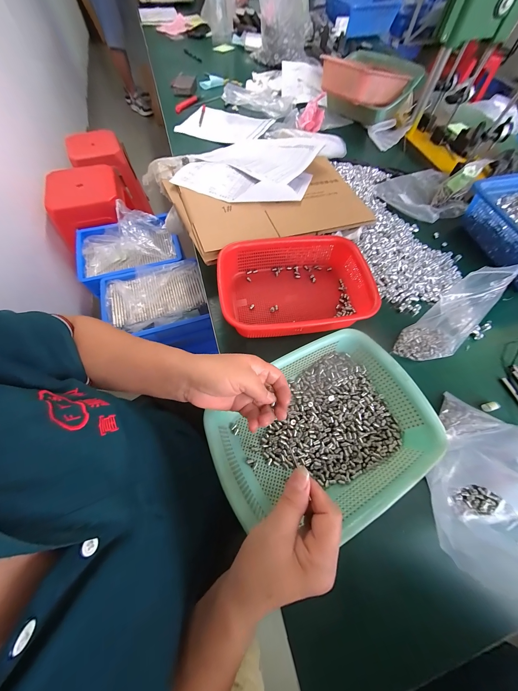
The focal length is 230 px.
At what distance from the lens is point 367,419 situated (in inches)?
14.35

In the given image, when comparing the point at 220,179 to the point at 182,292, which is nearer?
the point at 220,179

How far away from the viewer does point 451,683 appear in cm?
32.0

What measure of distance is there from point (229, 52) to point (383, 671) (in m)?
1.945

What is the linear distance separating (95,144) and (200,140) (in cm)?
97.1

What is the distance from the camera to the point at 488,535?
31.5 cm

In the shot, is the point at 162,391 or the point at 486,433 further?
the point at 486,433

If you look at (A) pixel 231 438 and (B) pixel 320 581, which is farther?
(A) pixel 231 438

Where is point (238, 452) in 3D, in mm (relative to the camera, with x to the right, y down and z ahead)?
(-32, 162, 350)

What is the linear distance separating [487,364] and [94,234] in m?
1.402

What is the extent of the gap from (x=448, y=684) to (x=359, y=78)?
51.15 inches

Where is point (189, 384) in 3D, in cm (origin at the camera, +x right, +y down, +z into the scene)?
(-7.7, 4.4, 25.8)

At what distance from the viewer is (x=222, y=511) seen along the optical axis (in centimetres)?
33.0

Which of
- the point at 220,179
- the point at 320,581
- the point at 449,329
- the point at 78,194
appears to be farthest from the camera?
the point at 78,194

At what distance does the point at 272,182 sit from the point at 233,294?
0.286 metres

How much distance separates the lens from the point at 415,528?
13.00 inches

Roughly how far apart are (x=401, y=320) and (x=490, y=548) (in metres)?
0.376

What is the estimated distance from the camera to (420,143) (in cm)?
79.2

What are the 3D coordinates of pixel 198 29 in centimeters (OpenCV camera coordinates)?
(-28.9, -149.9, 109.6)

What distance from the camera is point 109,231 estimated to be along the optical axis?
1.001m

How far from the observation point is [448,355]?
44.1 cm

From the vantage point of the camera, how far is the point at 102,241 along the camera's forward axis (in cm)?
97.0

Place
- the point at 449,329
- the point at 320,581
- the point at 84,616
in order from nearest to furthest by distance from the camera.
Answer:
1. the point at 84,616
2. the point at 320,581
3. the point at 449,329
